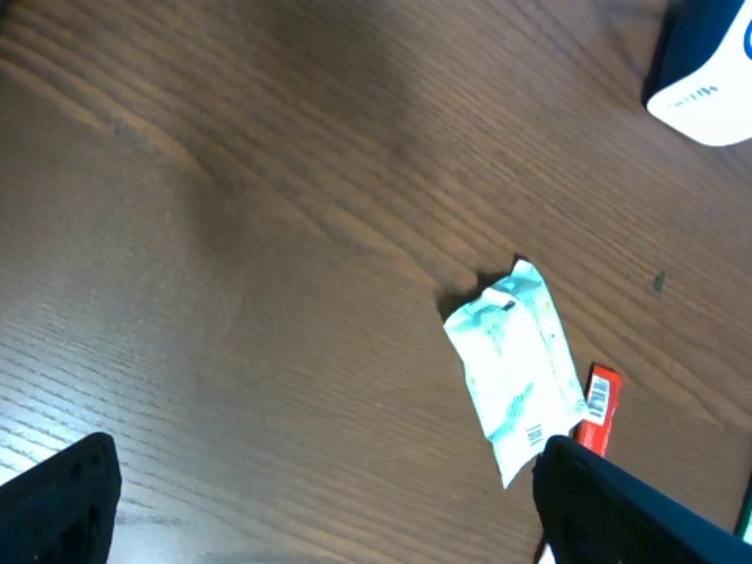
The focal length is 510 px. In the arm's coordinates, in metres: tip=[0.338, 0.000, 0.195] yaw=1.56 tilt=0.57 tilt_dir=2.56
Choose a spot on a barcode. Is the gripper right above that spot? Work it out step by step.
Barcode: at (599, 384)
Going straight down, the gripper lands at: (200, 347)
Error right in the picture ≈ 0.290 m
Error up in the picture ≈ -0.034 m
Picture right, in the arm's axes = (cos(yaw), sin(yaw)) = (cos(1.56), sin(1.56)) = (0.011, 1.000)
Picture up, in the arm's axes = (-sin(yaw), cos(yaw)) = (-1.000, 0.011)
Move = error right · picture right + error up · picture up = 0.290 · (0.011, 1.000) + (-0.034) · (-1.000, 0.011) = (0.037, 0.290) m
Goal = tip + move = (0.338, 0.000) + (0.037, 0.290) = (0.375, 0.290) m
Distance to move = √(0.037² + 0.290²) = 0.292 m
Lined up (within 0.02 m)? 0.292 ≥ 0.02, so no
